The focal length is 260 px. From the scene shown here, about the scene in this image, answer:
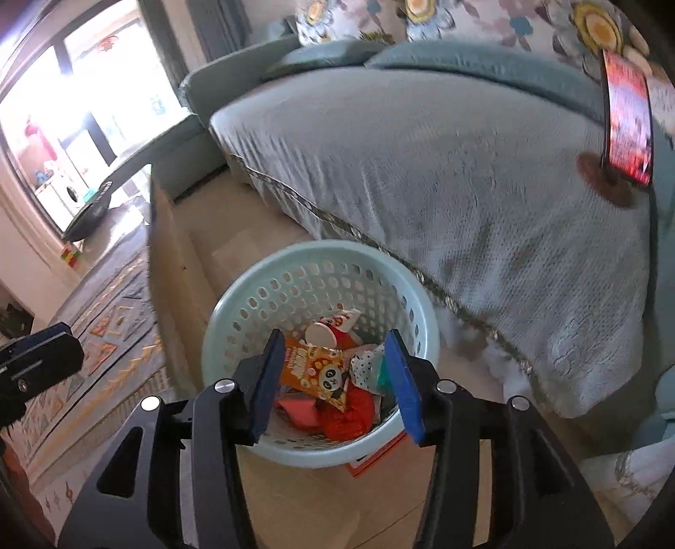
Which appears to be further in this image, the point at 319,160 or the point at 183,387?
the point at 319,160

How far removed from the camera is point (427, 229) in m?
0.347

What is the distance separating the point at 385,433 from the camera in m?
0.190

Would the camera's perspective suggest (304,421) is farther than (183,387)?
Yes

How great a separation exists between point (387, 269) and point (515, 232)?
6.09 inches

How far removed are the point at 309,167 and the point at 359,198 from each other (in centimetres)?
14.0

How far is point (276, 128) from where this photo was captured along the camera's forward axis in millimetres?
508

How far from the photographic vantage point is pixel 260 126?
1.862 feet

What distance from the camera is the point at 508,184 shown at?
8.92 inches

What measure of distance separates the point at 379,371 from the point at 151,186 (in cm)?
76.0

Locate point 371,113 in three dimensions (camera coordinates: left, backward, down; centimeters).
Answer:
(-5.7, -37.6, -27.1)

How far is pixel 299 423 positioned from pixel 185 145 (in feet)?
4.674

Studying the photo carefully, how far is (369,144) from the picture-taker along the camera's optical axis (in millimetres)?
343

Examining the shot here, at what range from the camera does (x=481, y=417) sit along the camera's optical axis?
0.212 feet

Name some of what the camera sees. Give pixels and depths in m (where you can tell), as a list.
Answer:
- phone [626,123]
- orange packet [317,372]: 0.327 m
- basket [236,304]: 0.327 m

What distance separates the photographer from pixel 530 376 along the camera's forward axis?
297 millimetres

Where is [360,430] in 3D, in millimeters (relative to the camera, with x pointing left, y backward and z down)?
(-28, -281, 194)

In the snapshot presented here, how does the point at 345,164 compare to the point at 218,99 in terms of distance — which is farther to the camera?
the point at 218,99
